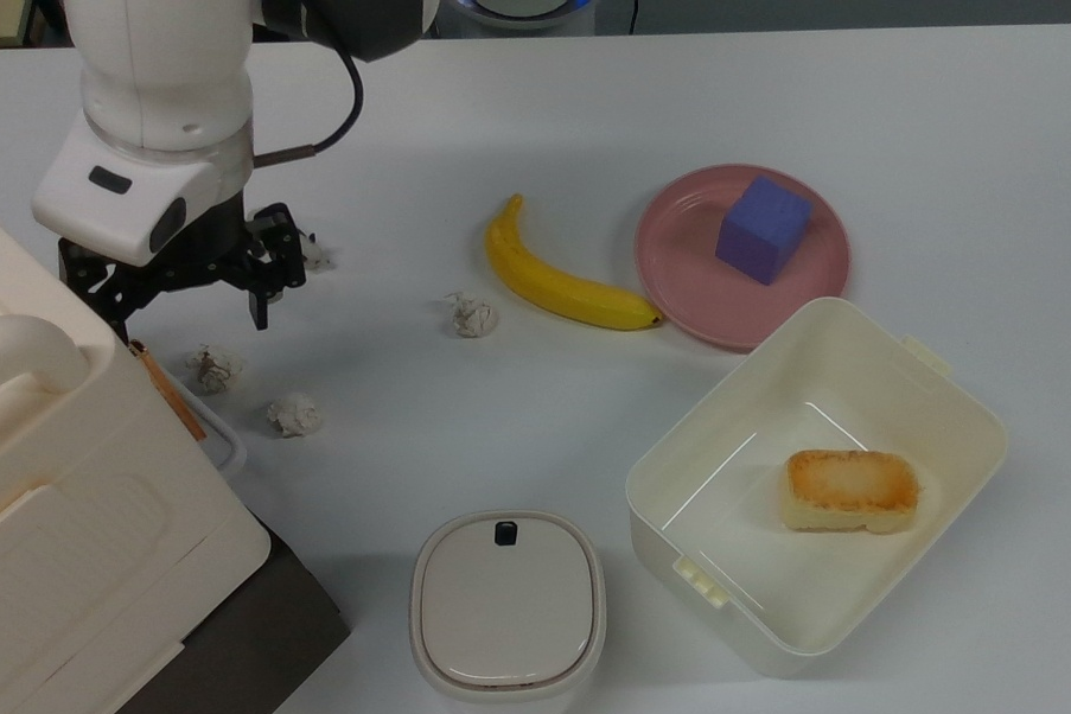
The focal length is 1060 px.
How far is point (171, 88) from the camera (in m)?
0.517
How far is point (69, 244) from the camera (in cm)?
64.7
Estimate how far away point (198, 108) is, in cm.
54.0
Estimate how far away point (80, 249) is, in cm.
64.4
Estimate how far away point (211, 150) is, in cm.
56.3
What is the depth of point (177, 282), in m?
0.689
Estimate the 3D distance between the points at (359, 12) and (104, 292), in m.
0.271
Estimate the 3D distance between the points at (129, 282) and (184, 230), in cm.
9.6
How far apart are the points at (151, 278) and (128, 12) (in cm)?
22.3
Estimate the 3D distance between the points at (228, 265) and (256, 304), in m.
0.062
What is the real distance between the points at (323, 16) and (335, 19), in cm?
0.7
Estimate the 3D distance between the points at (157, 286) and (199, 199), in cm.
12.0
